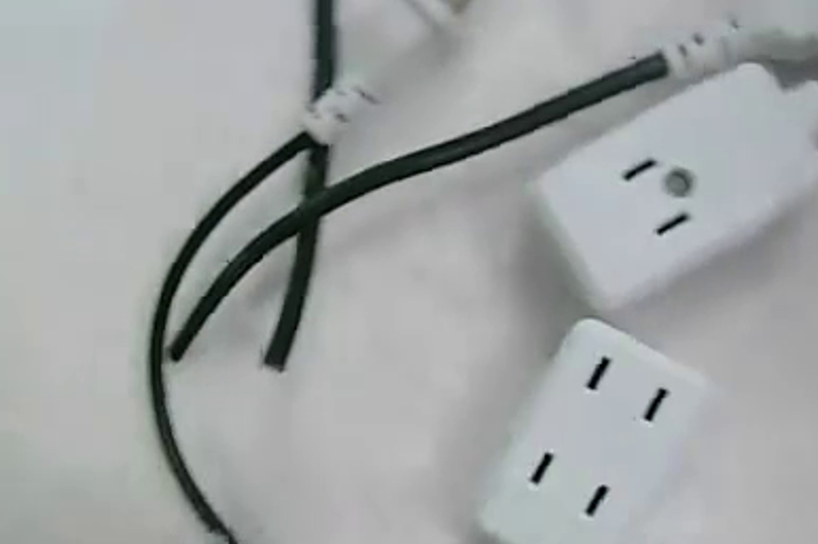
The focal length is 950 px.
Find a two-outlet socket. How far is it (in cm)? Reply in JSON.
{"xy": [594, 449], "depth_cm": 19.3}
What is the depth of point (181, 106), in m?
0.23
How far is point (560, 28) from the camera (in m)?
0.20
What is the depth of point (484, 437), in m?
0.21
